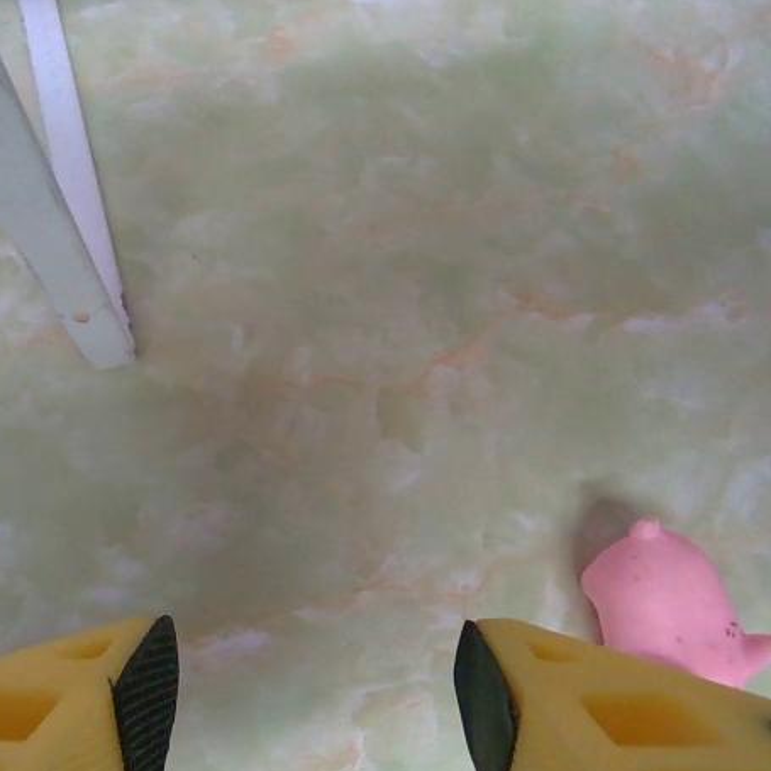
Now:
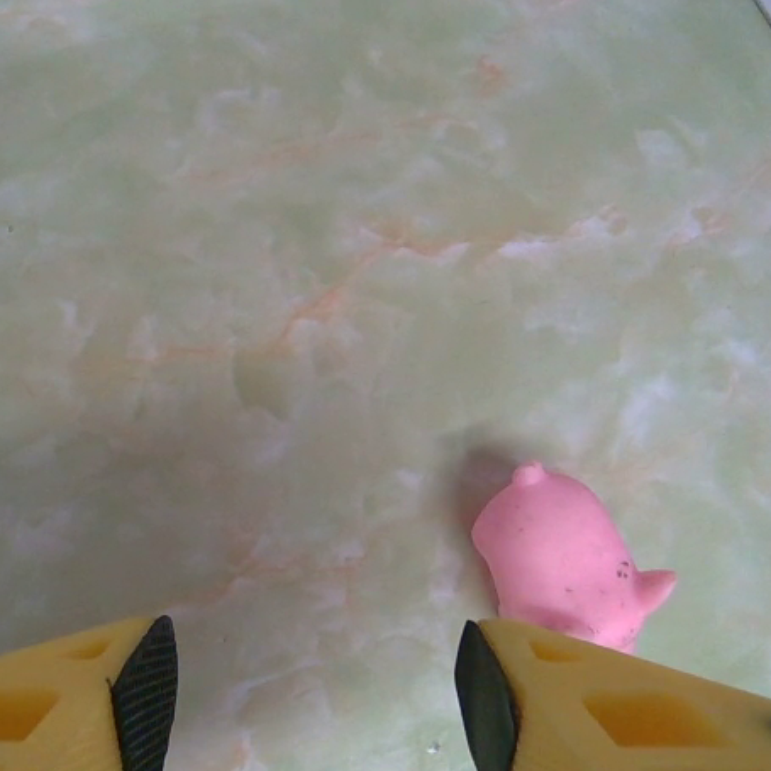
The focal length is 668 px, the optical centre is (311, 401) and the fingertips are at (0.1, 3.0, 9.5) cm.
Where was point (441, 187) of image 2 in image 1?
[574, 261]
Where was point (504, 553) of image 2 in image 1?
[617, 598]
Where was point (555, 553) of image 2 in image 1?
[668, 604]
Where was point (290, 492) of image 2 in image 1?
[418, 519]
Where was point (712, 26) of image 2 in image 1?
out of view
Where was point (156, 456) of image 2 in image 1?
[302, 471]
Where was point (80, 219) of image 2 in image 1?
[253, 254]
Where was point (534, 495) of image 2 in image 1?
[651, 549]
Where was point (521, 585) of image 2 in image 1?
[632, 629]
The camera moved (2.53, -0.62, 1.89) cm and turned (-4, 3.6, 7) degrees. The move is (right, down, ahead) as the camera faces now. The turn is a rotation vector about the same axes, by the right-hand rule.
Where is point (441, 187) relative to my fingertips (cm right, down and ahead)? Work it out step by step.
Match in image 1: (574, 261)
Lens distortion: small
Without the rotation = (574, 261) rotated by (4, -3.6, -7) degrees = (510, 187)
Disparity in x = 510 - 441 = 69 px
Pixels from centre = 510 - 311 = 199 px
Depth = (focal length * move right - pixels from centre * move ahead) / disparity = (668 * 2.53 - 199 * 1.89) / 69 = (1690.04 - 376.11) / 69 = 1313.93 / 69 = 19.0 cm
Right of the camera = (x - centre x) * depth / focal length = (441 - 311) * 19.0 / 668 = 3.7 cm
Down from the camera = (y - centre y) * depth / focal length = (187 - 401) * 19.0 / 668 = -6.1 cm
From the fingertips = (right, down, depth) - fingertips = (3.7, -6.1, 19.0) - (0.1, 3.0, 9.5) = (3.6, -9.1, 9.5) cm
Would closing now pinch that exact spot? no
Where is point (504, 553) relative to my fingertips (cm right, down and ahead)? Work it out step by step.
Match in image 1: (617, 598)
Lens distortion: small
Without the rotation = (617, 598) rotated by (4, -3.6, -7) degrees = (581, 509)
Disparity in x = 581 - 504 = 77 px
Pixels from centre = 581 - 311 = 270 px
Depth = (focal length * move right - pixels from centre * move ahead) / disparity = (668 * 2.53 - 270 * 1.89) / 77 = (1690.04 - 510.3) / 77 = 1179.74 / 77 = 15.3 cm
Right of the camera = (x - centre x) * depth / focal length = (504 - 311) * 15.3 / 668 = 4.4 cm
Down from the camera = (y - centre y) * depth / focal length = (553 - 401) * 15.3 / 668 = 3.5 cm
From the fingertips = (right, down, depth) - fingertips = (4.4, 3.5, 15.3) - (0.1, 3.0, 9.5) = (4.3, 0.5, 5.8) cm
Would closing now pinch that exact spot? no
